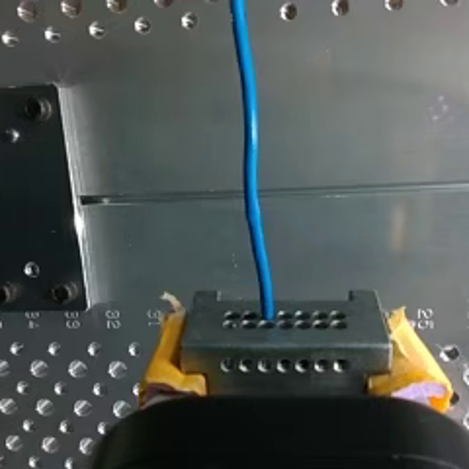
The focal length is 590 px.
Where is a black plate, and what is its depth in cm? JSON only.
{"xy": [18, 196], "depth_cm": 26.2}
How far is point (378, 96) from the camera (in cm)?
23.0
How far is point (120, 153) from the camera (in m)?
0.253
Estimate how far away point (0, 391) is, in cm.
29.0
